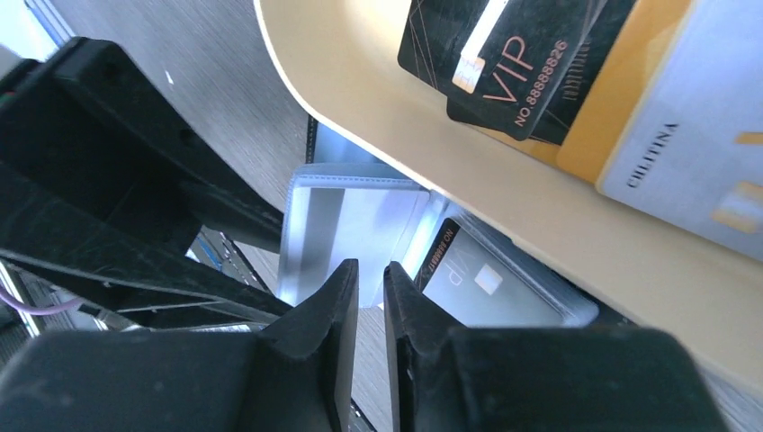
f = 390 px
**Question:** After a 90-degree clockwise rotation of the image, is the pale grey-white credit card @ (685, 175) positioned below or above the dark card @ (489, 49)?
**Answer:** below

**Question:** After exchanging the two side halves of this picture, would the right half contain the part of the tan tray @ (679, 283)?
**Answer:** no

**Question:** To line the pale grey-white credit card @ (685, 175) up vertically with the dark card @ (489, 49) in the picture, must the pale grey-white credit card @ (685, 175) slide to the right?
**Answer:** no

